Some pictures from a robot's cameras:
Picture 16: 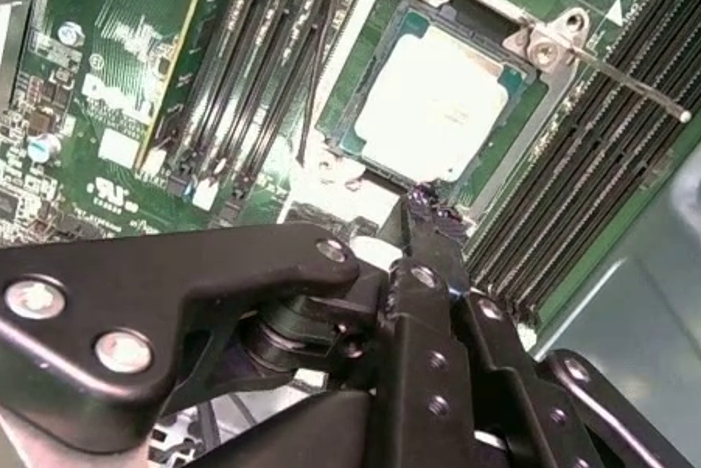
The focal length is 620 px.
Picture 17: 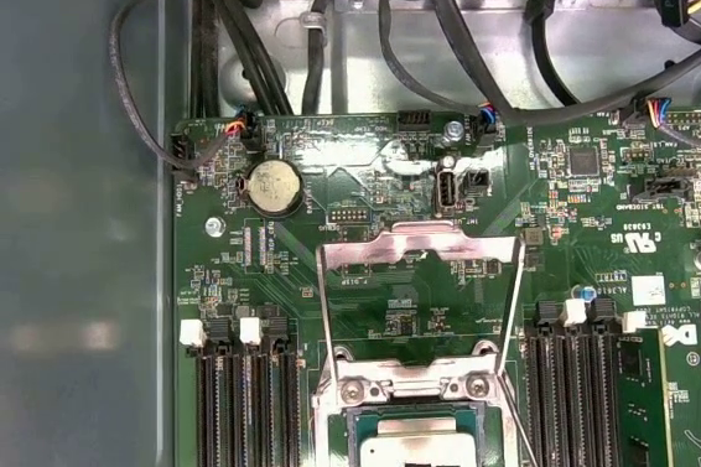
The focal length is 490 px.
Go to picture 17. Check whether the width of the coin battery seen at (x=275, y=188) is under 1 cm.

no

